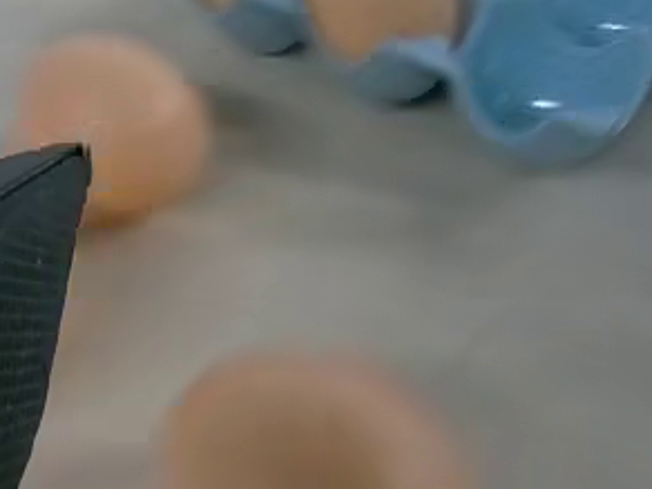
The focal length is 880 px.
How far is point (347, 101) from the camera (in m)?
0.250
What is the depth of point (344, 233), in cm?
20.1
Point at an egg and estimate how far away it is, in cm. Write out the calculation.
Pixel: (106, 92)
Edges: (43, 53), (179, 198)
Span in the image = √((179 - 43)² + (198 - 53)²) = 199 px
Physical span ≈ 4.5 cm
Distance from the camera = focal length · physical span / span in the image = 880 · 4.5 / 199 = 19.9 cm
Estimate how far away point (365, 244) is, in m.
0.198
